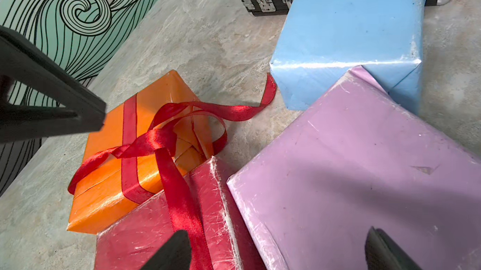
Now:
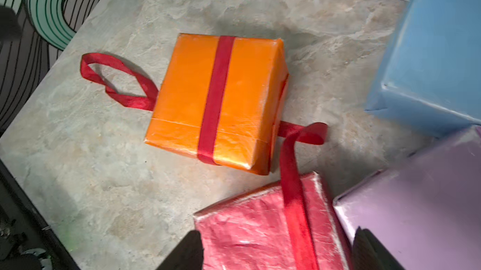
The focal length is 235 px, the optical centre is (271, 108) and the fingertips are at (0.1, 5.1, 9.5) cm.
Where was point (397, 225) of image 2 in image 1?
[281, 180]
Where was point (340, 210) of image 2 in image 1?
[231, 184]
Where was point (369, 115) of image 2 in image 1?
[294, 113]
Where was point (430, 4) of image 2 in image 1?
[305, 0]
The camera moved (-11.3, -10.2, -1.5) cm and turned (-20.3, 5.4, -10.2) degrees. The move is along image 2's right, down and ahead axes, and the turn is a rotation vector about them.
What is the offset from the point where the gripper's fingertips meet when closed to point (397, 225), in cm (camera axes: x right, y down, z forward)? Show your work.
In image 1: (281, 180)
Lens distortion: small
Corrected for the turn = (281, 180) rotated by (20.3, -5.4, 10.2) degrees = (254, 94)
Shift in x = 254 - 397 = -143 px
Pixels from centre = 254 - 271 = -17 px
Depth = (focal length * move right - pixels from centre * move ahead) / shift = (235 * (-11.3) - (-17) * (-1.5)) / (-143) = (-2655.5 - 25.5) / (-143) = -2681 / (-143) = 18.7 cm
Right of the camera: about 9.9 cm
Down from the camera: about 8.7 cm
From the fingertips = (right, down, depth) - fingertips = (9.9, 8.7, 18.7) - (0.1, 5.1, 9.5) = (9.8, 3.6, 9.2) cm
Between the fingers? no
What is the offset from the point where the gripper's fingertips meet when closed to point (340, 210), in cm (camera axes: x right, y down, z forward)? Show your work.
In image 1: (231, 184)
Lens distortion: small
Corrected for the turn = (231, 184) rotated by (20.3, -5.4, 10.2) degrees = (205, 89)
Shift in x = 205 - 340 = -135 px
Pixels from centre = 205 - 271 = -66 px
Depth = (focal length * move right - pixels from centre * move ahead) / shift = (235 * (-11.3) - (-66) * (-1.5)) / (-135) = (-2655.5 - 99) / (-135) = -2754.5 / (-135) = 20.4 cm
Right of the camera: about 6.0 cm
Down from the camera: about 8.3 cm
From the fingertips = (right, down, depth) - fingertips = (6.0, 8.3, 20.4) - (0.1, 5.1, 9.5) = (5.9, 3.2, 10.9) cm
Between the fingers? no
